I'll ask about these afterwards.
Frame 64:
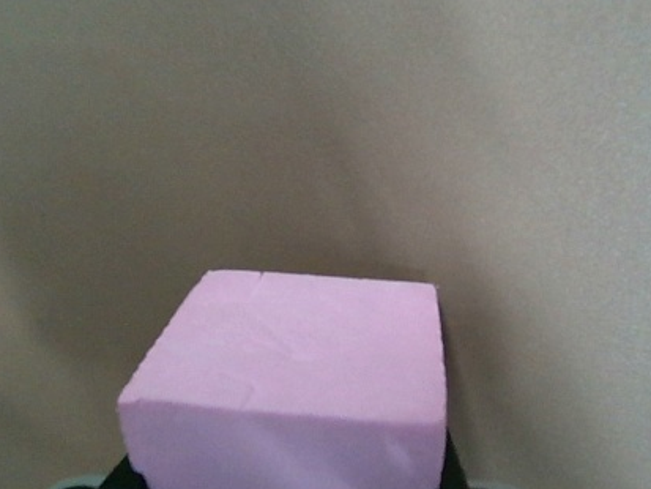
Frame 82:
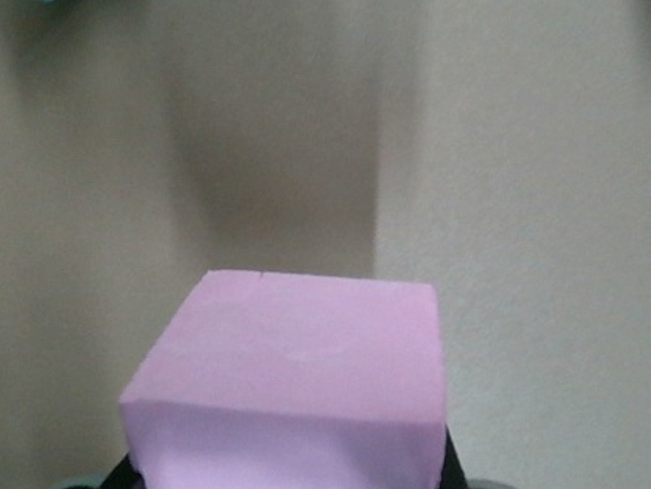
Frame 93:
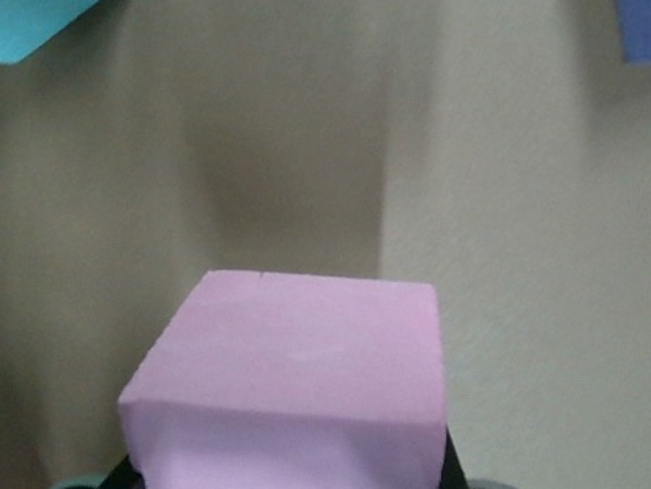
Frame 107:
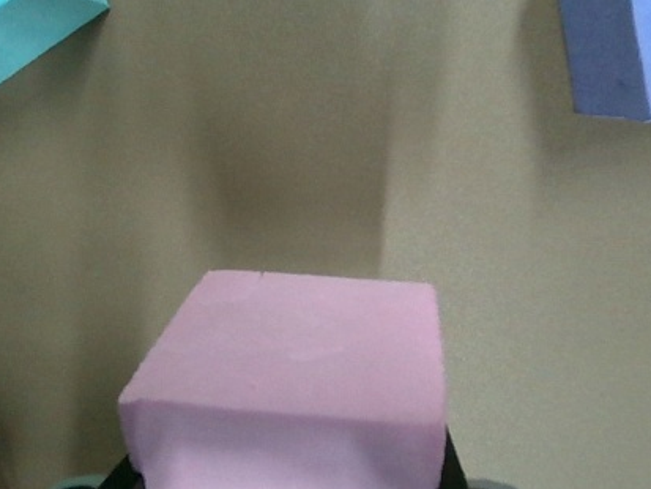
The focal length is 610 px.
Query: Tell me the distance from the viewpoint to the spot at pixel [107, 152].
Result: 0.243 m
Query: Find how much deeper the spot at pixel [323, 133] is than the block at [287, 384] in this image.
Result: 0.113 m
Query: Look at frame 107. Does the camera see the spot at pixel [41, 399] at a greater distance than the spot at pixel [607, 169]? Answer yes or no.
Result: yes
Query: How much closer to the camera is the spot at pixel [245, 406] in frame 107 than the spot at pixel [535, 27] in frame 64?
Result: 0.035 m
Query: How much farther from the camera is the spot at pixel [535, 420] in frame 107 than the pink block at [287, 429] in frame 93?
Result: 0.147 m
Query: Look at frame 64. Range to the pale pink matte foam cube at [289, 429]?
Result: 0.117 m
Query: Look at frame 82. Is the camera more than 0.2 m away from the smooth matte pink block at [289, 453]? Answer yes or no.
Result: no
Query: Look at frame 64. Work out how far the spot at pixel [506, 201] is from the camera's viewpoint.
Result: 0.163 m
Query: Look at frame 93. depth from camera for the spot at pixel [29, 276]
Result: 0.253 m
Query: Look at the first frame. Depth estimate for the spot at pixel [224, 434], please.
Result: 0.119 m
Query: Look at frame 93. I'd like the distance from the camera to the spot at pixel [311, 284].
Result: 0.163 m
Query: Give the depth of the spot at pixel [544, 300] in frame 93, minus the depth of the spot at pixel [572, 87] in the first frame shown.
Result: 0.092 m
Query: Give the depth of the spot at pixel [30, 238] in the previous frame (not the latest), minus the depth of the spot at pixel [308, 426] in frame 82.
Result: 0.133 m
